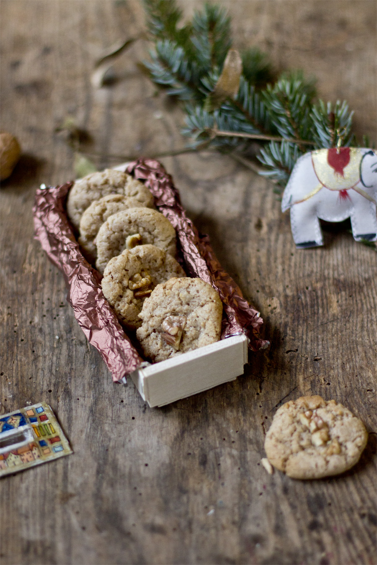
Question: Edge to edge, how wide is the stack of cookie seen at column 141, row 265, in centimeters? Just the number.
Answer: 4.9

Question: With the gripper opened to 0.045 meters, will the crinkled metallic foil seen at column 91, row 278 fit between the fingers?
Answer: No

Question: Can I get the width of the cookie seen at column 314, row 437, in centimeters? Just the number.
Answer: 5.3

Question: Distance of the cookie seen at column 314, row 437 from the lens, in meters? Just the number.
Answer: 0.388

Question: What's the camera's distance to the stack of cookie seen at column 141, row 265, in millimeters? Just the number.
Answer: 428

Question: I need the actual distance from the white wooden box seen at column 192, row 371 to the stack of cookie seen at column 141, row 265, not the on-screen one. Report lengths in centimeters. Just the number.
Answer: 6.9

